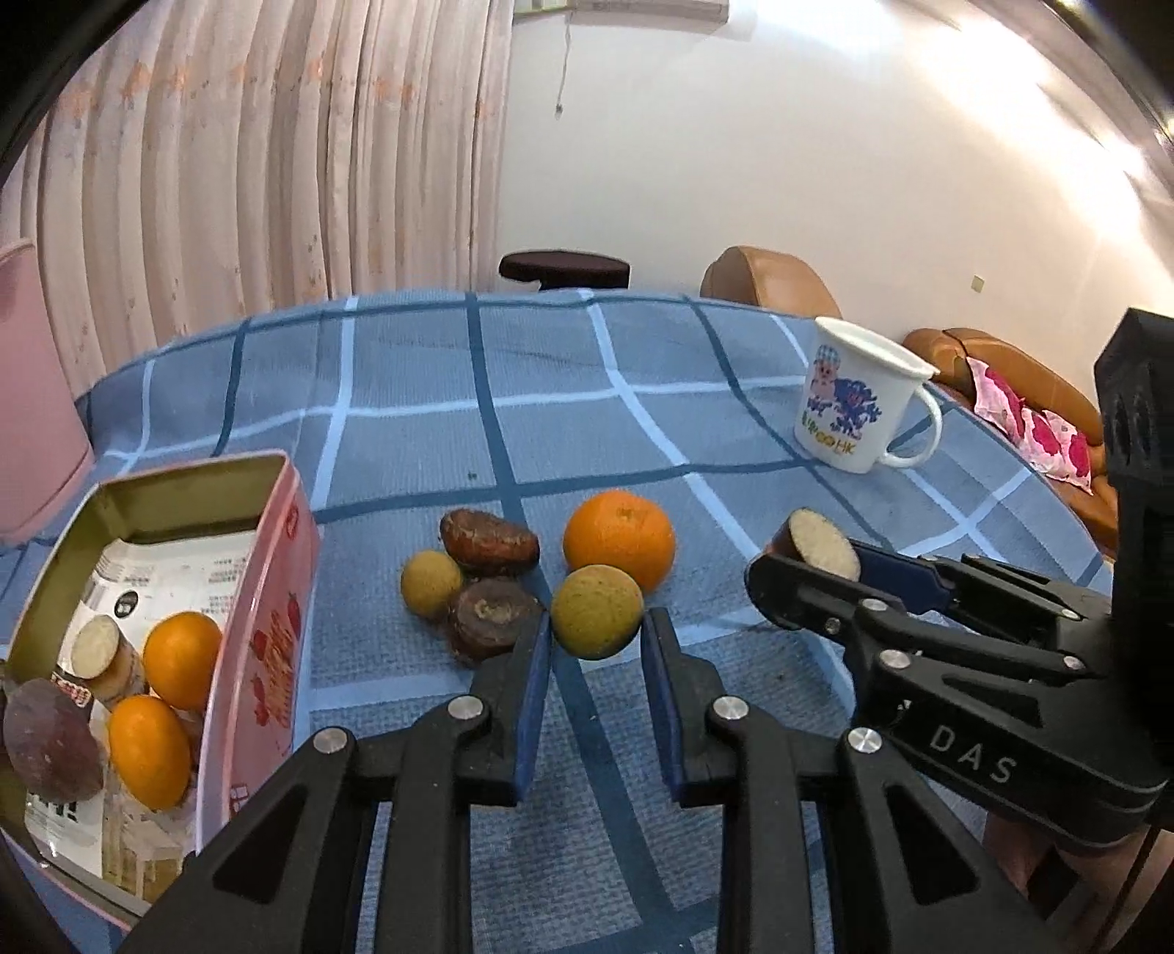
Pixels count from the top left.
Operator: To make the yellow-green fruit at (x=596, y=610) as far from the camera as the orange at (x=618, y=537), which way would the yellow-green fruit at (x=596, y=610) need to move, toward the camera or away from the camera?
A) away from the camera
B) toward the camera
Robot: A) away from the camera
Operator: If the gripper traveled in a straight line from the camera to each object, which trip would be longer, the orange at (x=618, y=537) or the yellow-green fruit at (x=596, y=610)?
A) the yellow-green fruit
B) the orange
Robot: B) the orange
